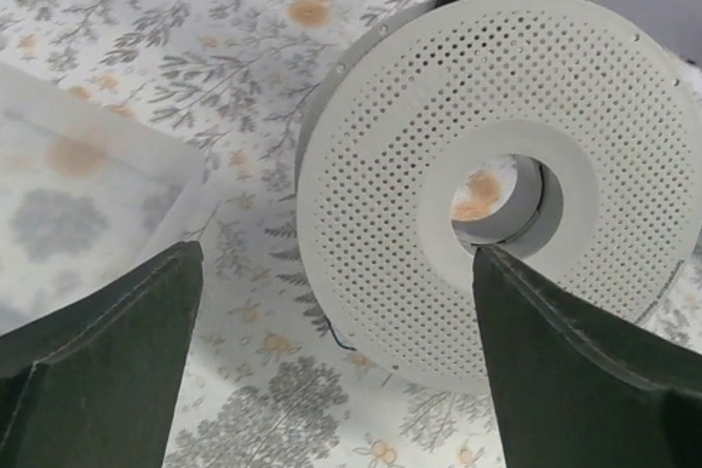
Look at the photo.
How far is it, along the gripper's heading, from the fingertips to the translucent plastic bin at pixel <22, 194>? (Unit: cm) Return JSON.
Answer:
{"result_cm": 18.2}
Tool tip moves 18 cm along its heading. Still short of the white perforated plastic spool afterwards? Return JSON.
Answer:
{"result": false}
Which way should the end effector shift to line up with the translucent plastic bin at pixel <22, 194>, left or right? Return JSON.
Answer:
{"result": "left"}
